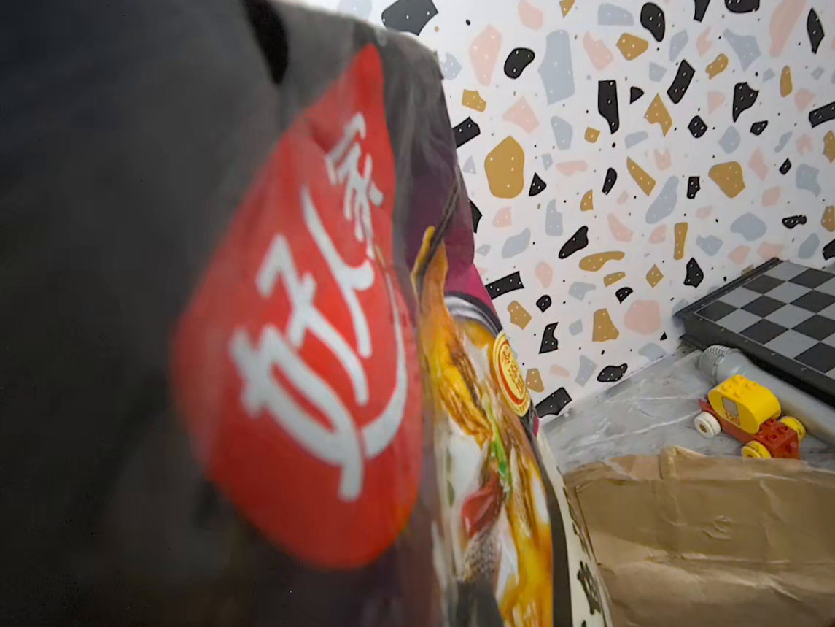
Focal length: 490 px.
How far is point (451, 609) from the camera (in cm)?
7.5
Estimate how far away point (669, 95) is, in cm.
61.0
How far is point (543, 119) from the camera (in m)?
0.580
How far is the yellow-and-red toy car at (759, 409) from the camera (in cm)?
49.8
